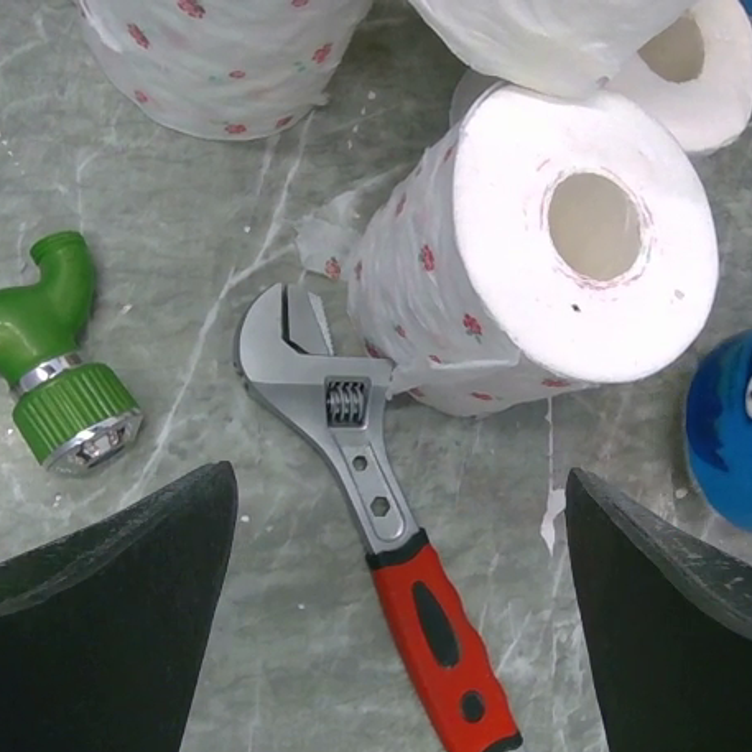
Is the white roll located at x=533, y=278 closer to the right or left edge of the photo?
(1) right (2) left
=> (1)
If the camera were level and pointing due north, would the white roll be toward the west or east?
(1) east (2) west
=> (1)
